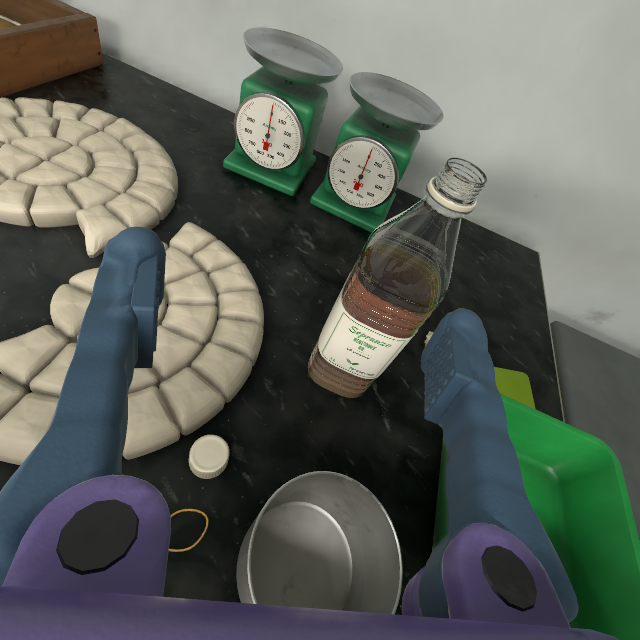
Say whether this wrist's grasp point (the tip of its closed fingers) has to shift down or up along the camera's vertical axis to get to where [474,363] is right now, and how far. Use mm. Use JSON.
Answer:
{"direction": "down", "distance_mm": 20}

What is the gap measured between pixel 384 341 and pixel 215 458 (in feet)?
0.62

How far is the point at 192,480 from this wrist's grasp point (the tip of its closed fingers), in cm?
27.3

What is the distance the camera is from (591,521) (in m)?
0.38

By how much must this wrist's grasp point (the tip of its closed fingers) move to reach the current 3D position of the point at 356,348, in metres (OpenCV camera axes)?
(0.040, 0.034, 0.213)

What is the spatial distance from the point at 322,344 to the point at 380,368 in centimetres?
6.5

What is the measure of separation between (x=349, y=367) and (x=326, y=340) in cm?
3.8

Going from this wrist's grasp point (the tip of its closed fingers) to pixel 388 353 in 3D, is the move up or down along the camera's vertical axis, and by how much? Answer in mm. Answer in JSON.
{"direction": "down", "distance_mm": 39}

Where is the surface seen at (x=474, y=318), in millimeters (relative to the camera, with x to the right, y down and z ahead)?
(56, -1, 129)

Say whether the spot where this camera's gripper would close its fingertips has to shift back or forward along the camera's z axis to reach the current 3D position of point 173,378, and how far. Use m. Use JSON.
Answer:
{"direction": "forward", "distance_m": 0.220}

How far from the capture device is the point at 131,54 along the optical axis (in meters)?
0.79

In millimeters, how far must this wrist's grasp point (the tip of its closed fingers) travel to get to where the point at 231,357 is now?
265

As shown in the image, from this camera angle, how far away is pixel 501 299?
2.069 ft

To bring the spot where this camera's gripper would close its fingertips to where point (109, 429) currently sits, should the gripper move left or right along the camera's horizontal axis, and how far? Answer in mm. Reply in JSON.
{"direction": "left", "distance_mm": 33}

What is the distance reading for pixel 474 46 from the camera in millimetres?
602

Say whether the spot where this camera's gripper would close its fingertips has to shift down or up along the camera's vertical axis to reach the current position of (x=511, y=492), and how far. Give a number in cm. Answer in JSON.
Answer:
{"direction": "down", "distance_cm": 4.4}

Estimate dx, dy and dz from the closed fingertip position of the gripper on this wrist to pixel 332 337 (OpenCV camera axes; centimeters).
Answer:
(1.7, 2.4, 22.2)

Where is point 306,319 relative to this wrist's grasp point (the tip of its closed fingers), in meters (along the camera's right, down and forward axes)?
(-0.013, 0.006, 0.346)

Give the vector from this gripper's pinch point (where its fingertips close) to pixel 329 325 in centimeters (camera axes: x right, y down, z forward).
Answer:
(1.4, 1.2, 22.4)

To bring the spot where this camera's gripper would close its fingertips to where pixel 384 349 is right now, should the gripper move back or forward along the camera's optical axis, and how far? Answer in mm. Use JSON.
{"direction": "forward", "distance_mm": 203}
